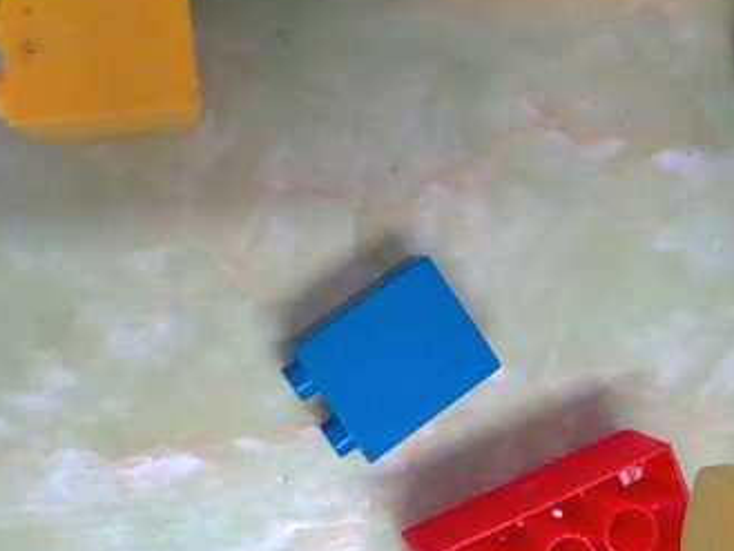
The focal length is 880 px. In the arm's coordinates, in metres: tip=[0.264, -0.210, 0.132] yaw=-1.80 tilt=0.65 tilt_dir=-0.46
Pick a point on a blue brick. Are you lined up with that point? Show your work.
Blue brick: at (404, 349)
Spot straight below the gripper: (241, 364)
Error right in the image: about 0.036 m
Error up in the image: about 0.004 m
Image right, in the arm's axes = (cos(yaw), sin(yaw)) = (cos(-1.80), sin(-1.80)) = (-0.227, -0.974)
Image up, in the arm's axes = (-sin(yaw), cos(yaw)) = (0.974, -0.227)
Move = error right * image right + error up * image up = 0.036 * (-0.227, -0.974) + 0.004 * (0.974, -0.227) = (-0.004, -0.036) m
New position = tip + move = (0.264, -0.210) + (-0.004, -0.036) = (0.260, -0.246) m
Length of the move = sqrt((-0.004)^2 + (-0.036)^2) = 0.036 m
Lined up (within 0.02 m)? 0.036 >= 0.02, so no
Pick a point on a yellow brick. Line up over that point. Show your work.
Yellow brick: at (97, 41)
Spot straight below the gripper: (241, 364)
Error right in the image: about -0.033 m
Error up in the image: about 0.068 m
Image right, in the arm's axes = (cos(yaw), sin(yaw)) = (cos(-1.80), sin(-1.80)) = (-0.227, -0.974)
Image up, in the arm's axes = (-sin(yaw), cos(yaw)) = (0.974, -0.227)
Move = error right * image right + error up * image up = -0.033 * (-0.227, -0.974) + 0.068 * (0.974, -0.227) = (0.074, 0.017) m
New position = tip + move = (0.264, -0.210) + (0.074, 0.017) = (0.338, -0.193) m
Length of the move = sqrt(0.074^2 + 0.017^2) = 0.076 m
Lined up before moving (within 0.02 m)? 0.076 >= 0.02, so no
